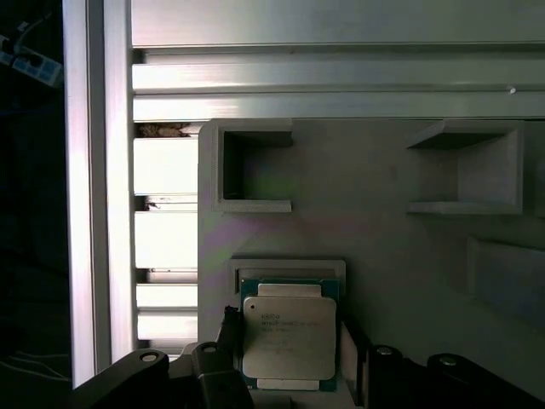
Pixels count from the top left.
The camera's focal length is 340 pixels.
Prompt: the surface at <180, 204> vs the cpu @ <287, 336>, which is further away
Response: The surface at <180, 204>.

Prompt: Which is the more distant of the surface at <38, 263> and the surface at <473, 193>?
Response: The surface at <38, 263>.

Prompt: Please determine how far apart the cpu @ <287, 336> and the surface at <38, 263> are. Use cm.
Response: 113.4 cm.

